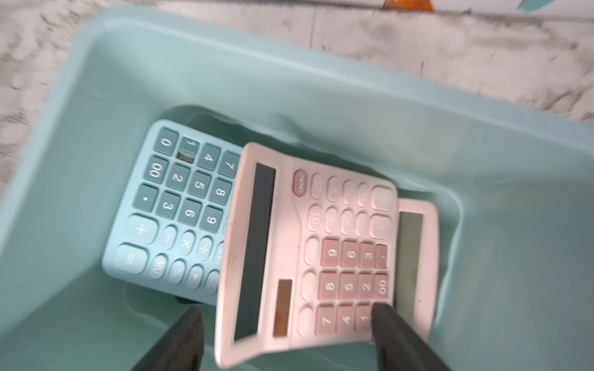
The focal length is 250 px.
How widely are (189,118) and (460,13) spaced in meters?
0.302

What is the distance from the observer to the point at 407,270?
20.1cm

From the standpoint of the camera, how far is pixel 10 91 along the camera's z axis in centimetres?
28.5

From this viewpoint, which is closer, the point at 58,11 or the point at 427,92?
the point at 427,92

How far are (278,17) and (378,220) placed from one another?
0.242 m

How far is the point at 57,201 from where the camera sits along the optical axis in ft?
0.420

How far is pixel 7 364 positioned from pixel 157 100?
0.516 feet

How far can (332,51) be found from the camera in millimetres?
276

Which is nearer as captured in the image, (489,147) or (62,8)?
(489,147)

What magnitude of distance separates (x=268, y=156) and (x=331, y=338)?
122 mm

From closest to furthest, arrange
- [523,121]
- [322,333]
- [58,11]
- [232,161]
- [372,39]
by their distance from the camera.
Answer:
[523,121]
[322,333]
[232,161]
[372,39]
[58,11]

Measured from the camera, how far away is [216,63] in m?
0.133

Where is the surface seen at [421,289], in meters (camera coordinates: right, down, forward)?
(0.094, 0.074, 0.197)

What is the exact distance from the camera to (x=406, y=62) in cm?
27.1

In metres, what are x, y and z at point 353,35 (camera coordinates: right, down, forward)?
(0.061, -0.155, 0.277)

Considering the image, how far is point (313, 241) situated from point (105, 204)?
140mm

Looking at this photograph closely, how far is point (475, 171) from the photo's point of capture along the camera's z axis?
0.535 ft

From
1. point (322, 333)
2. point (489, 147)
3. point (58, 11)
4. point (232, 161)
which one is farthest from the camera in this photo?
point (58, 11)

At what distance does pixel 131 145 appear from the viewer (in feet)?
0.531

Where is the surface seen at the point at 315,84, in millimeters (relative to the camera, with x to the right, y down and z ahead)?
(9, -48, 127)

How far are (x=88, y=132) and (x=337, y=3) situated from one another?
0.930 ft

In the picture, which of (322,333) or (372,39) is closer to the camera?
(322,333)

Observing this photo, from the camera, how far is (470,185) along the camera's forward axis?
184mm
